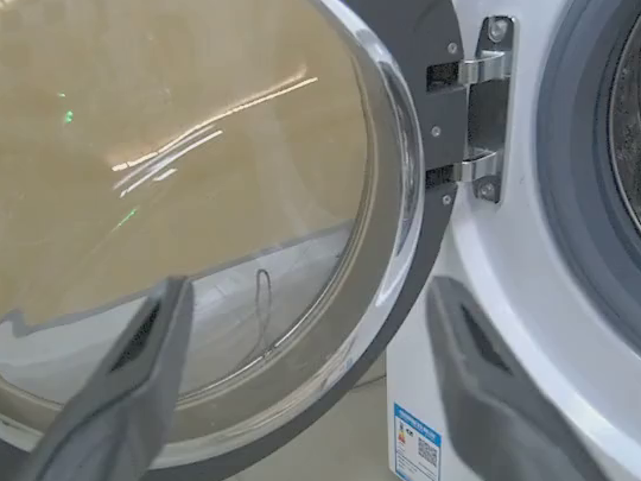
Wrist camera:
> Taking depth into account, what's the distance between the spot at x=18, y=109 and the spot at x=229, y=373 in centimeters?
Approx. 19.4 cm.
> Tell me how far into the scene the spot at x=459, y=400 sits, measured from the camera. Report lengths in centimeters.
Approx. 8.5 cm.
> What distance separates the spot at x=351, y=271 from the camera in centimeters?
Approx. 37.1 cm.
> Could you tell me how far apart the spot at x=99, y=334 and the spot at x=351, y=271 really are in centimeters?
Approx. 15.7 cm.
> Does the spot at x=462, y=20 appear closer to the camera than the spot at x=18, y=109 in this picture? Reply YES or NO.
NO.
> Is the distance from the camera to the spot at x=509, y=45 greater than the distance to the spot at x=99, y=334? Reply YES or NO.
YES.
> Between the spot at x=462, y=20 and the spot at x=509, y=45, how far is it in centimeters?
Approx. 4.0 cm.
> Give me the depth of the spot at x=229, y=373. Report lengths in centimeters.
Approx. 36.4 cm.
